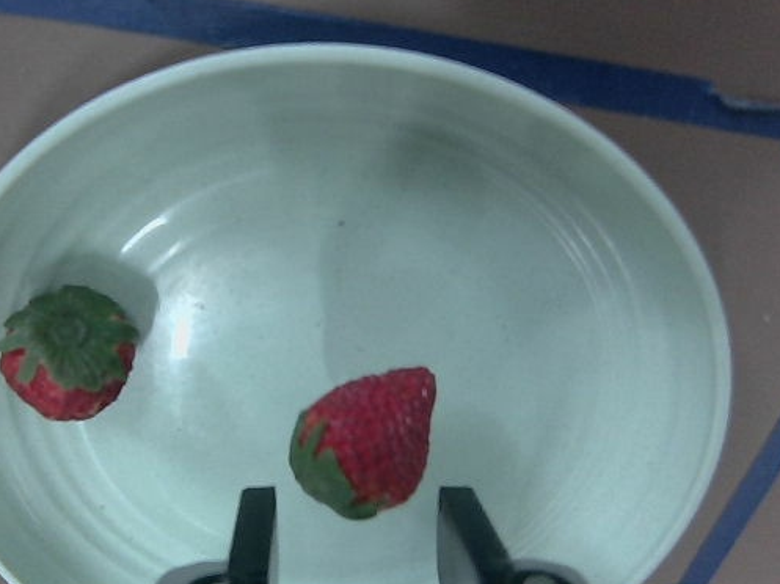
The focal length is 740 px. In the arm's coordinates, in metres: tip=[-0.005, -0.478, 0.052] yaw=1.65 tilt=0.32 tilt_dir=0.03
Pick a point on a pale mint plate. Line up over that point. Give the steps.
Pale mint plate: at (306, 217)
Going straight down, the gripper lands at: (359, 490)
Gap right in the picture ≈ -0.012 m
Gap up in the picture ≈ 0.053 m
Picture right, in the arm's axes = (cos(yaw), sin(yaw)) = (cos(1.65), sin(1.65)) = (-0.079, 0.997)
Picture up, in the arm's axes = (-sin(yaw), cos(yaw)) = (-0.997, -0.079)
Move = gap right · picture right + gap up · picture up = -0.012 · (-0.079, 0.997) + 0.053 · (-0.997, -0.079) = (-0.052, -0.016) m
Target = tip + move = (-0.005, -0.478) + (-0.052, -0.016) = (-0.057, -0.494) m
Distance to move = √((-0.052)² + (-0.016)²) = 0.054 m
Lined up before moving (within 0.02 m)? 0.054 ≥ 0.02, so no
